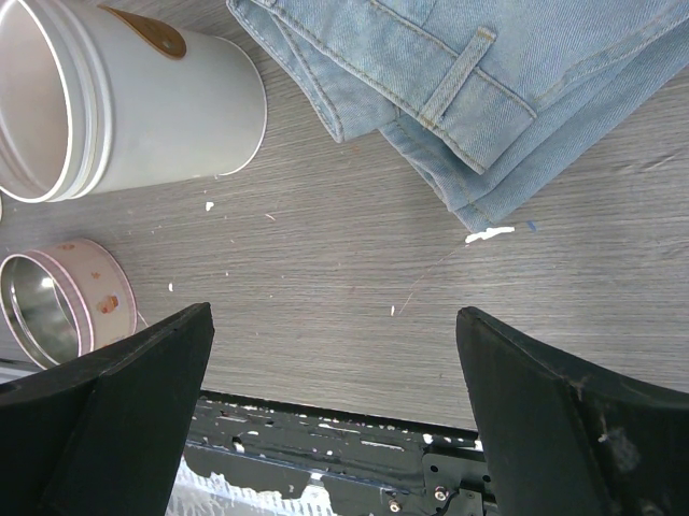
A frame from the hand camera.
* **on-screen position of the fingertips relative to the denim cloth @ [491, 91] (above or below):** below
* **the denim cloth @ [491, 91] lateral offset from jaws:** right by 8.2 centimeters
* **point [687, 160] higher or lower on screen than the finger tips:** higher
